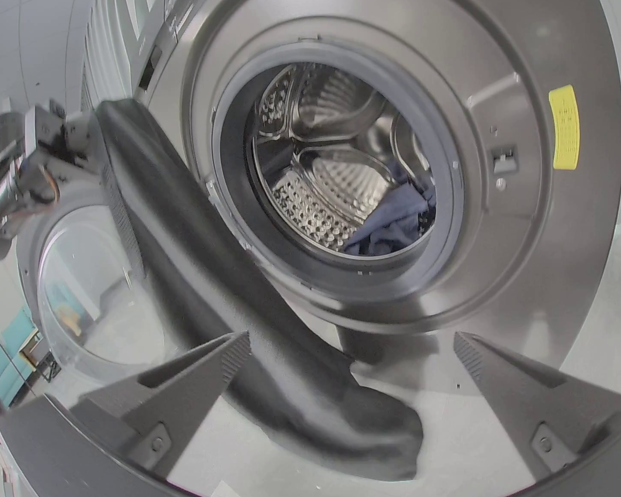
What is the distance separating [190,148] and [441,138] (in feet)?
1.128

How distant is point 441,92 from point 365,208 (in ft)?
1.470

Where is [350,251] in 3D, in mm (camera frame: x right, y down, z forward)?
(77, 5, 425)

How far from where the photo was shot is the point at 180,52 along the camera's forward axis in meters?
0.198

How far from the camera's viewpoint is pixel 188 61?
0.201 m

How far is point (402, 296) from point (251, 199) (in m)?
0.277

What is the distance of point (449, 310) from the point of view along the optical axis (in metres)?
0.223

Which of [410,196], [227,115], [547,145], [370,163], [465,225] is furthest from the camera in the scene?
[370,163]

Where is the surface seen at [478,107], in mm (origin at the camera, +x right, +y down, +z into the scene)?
(107, -91, 101)

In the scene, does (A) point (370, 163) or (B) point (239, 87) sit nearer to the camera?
(B) point (239, 87)

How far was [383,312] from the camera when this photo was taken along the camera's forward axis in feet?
0.986

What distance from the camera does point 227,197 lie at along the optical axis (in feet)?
1.094

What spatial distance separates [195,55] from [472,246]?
36.6cm

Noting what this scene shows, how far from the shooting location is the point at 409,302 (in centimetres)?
25.8

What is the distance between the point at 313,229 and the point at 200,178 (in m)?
0.287

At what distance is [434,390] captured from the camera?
13.00 inches

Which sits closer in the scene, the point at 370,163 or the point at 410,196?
the point at 410,196

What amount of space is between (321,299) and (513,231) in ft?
0.949

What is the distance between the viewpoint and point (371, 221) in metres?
0.395

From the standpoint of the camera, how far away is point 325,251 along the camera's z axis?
393mm

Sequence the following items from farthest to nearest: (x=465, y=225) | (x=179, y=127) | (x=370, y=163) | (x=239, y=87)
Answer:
1. (x=370, y=163)
2. (x=179, y=127)
3. (x=239, y=87)
4. (x=465, y=225)

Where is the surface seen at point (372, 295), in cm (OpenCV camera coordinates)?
(7.9, 6.2, 28.2)

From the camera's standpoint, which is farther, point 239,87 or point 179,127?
point 179,127
